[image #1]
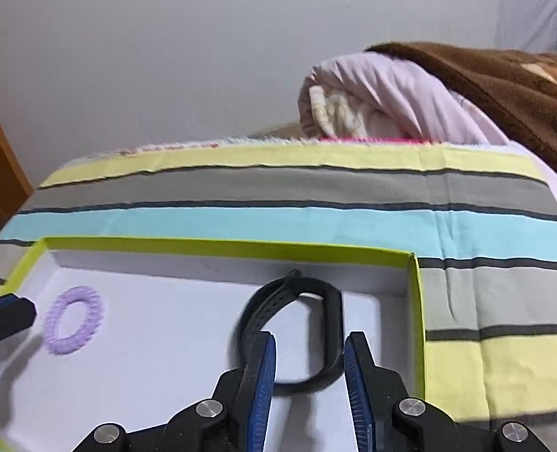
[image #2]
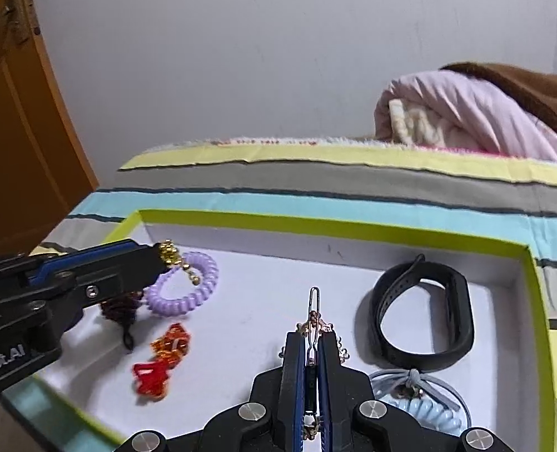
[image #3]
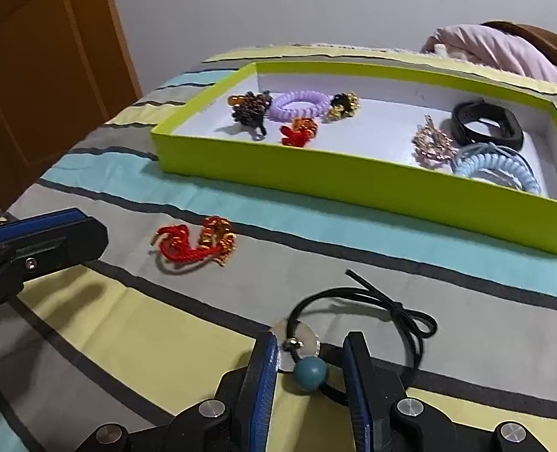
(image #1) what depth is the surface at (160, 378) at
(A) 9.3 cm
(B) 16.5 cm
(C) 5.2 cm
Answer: B
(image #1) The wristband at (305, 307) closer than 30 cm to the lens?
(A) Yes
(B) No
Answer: A
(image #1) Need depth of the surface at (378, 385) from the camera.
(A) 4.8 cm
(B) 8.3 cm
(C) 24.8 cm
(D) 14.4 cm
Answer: B
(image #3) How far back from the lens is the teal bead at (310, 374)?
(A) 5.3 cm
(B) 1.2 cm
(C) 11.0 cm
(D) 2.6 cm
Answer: C
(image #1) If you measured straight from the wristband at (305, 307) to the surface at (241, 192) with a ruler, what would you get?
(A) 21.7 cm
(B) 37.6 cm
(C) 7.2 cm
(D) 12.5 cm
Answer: D
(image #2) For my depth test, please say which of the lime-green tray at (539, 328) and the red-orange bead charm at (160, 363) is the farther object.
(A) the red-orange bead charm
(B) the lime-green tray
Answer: A
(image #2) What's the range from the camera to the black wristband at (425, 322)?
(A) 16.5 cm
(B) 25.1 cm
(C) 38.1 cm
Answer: A
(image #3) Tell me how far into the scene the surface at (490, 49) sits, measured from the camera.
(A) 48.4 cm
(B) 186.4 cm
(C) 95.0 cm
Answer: A
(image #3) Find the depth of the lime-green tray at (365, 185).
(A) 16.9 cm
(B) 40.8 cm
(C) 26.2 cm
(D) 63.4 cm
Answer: A
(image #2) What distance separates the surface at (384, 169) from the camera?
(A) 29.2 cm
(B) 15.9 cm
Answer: A
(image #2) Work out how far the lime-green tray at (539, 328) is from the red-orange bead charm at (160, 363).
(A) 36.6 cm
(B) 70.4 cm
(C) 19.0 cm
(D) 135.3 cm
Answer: C
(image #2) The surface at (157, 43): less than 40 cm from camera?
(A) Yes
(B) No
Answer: B
